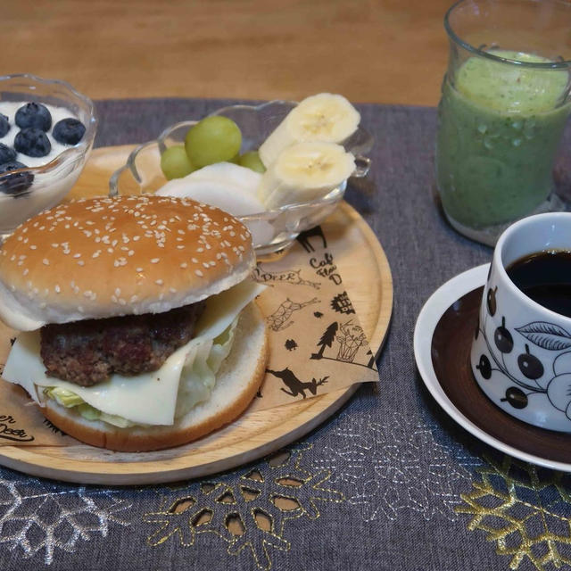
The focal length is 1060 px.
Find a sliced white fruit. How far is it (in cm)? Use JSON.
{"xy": [219, 188], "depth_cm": 52.5}
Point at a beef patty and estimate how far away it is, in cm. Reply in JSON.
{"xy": [115, 344], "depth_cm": 43.3}
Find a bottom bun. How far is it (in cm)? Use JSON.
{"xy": [196, 419], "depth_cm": 44.3}
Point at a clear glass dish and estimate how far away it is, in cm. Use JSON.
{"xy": [253, 136], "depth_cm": 61.2}
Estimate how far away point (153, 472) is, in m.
0.42
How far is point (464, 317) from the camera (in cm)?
48.1
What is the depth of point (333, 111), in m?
0.58
